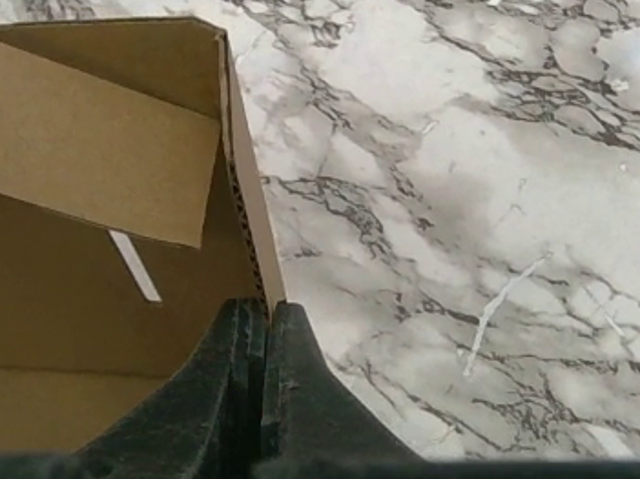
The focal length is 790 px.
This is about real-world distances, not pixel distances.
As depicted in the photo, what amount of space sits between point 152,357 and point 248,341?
0.093 m

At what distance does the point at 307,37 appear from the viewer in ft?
0.912

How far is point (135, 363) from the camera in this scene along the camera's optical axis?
209 millimetres

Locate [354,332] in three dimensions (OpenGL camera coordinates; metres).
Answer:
(0.010, -0.026, -0.226)

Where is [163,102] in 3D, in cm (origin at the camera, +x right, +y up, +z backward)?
(-2.6, 2.2, -12.8)

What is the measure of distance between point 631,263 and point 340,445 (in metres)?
0.161

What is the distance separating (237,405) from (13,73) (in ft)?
0.201

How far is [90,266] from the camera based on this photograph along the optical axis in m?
0.170

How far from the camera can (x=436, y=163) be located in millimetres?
245

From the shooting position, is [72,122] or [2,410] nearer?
[72,122]

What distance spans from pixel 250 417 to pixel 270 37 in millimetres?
209

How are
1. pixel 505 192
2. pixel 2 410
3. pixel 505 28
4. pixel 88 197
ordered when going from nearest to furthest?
pixel 88 197 → pixel 2 410 → pixel 505 192 → pixel 505 28

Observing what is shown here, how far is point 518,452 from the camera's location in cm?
20.3

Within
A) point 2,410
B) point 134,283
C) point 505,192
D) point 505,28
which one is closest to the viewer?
point 134,283

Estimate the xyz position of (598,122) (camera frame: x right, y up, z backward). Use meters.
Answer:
(0.084, 0.035, -0.240)

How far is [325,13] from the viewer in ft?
0.925

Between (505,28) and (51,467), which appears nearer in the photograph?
(51,467)

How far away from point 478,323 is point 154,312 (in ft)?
0.294

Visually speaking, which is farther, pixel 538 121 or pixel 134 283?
pixel 538 121

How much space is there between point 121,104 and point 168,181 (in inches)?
0.57

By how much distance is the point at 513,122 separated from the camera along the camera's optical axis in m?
0.246

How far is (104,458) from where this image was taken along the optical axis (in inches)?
3.05

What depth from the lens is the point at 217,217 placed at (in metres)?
0.149
